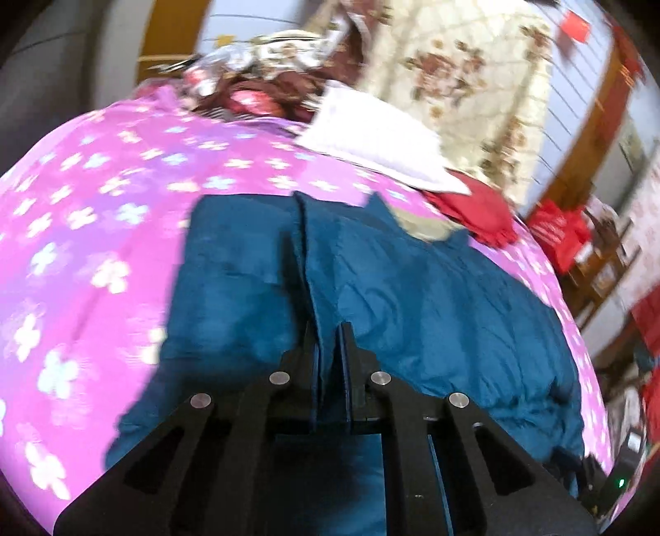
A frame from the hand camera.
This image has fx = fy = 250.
Prompt: Please compare the point at (x=290, y=308) and the point at (x=229, y=79) and say which is nearer to the camera.
Response: the point at (x=290, y=308)

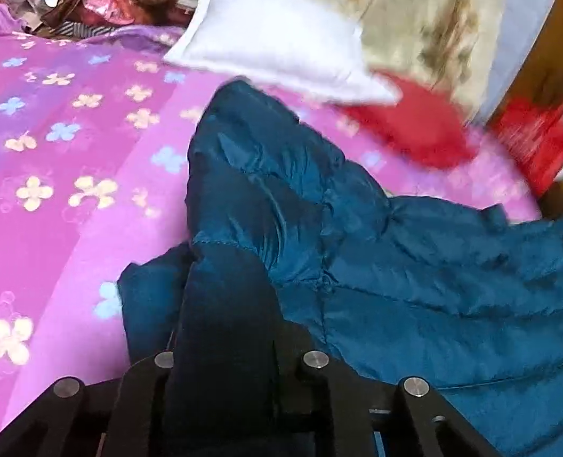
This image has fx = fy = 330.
Prompt: Please compare the point at (x=123, y=106) and the point at (x=34, y=130) and say which is nearer to the camera.
Response: the point at (x=34, y=130)

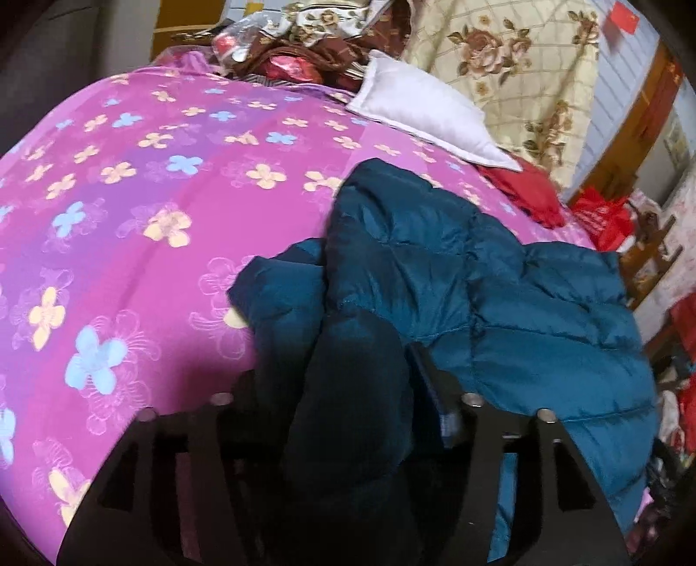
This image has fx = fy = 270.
Prompt: Please compare the point at (x=369, y=78) and the point at (x=419, y=452) and say which is nearer to the camera.
Response: the point at (x=419, y=452)

